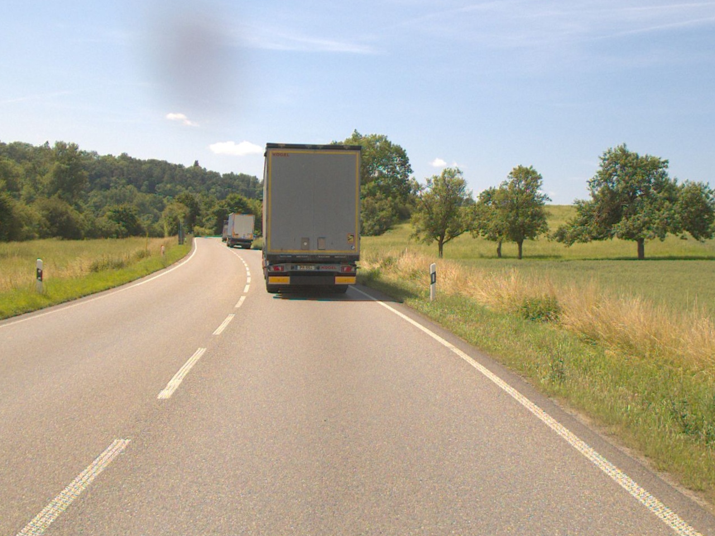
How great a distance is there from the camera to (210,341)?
45.8ft

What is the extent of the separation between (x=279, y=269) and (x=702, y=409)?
19377 millimetres

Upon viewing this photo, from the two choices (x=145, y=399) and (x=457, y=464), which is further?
(x=145, y=399)

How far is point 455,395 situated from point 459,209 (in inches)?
2119

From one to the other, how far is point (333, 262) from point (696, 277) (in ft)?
66.6

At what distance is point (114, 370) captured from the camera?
1060cm

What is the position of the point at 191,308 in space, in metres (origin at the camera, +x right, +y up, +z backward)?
(-3.66, -0.86, -19.95)

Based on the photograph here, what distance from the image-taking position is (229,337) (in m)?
14.5

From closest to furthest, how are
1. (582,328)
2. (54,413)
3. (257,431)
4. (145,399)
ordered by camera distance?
(257,431) < (54,413) < (145,399) < (582,328)

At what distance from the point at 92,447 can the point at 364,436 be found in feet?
6.76

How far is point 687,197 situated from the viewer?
56.8 m

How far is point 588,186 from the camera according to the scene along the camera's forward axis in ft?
200

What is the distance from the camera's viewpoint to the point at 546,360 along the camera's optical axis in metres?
11.7

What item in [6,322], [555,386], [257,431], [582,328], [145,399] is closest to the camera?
[257,431]

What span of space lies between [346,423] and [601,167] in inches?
2174

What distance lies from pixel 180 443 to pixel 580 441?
3088mm

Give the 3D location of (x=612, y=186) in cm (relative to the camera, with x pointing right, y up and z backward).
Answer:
(1742, 534, -6144)

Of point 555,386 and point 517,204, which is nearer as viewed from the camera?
point 555,386

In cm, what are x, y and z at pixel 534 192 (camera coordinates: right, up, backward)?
(1196, 489, -6085)

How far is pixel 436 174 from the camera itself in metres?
62.6

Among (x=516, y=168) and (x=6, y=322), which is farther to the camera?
(x=516, y=168)

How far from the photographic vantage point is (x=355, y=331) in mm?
15554

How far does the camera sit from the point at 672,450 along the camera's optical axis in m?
6.87
